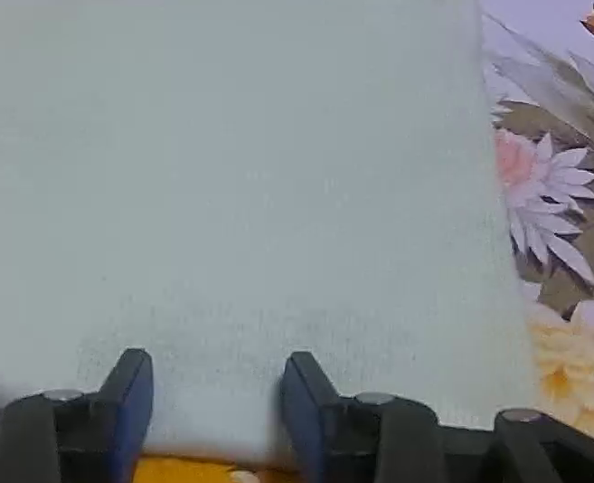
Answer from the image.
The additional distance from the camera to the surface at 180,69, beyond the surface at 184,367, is 8.0cm.
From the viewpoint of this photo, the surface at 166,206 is 17.2cm away.
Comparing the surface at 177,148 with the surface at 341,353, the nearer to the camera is the surface at 341,353.
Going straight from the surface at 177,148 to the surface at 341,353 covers 8.1cm.
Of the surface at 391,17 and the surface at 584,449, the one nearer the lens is the surface at 584,449.
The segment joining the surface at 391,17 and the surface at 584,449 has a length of 22.7cm.
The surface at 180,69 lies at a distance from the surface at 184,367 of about 11.8cm.
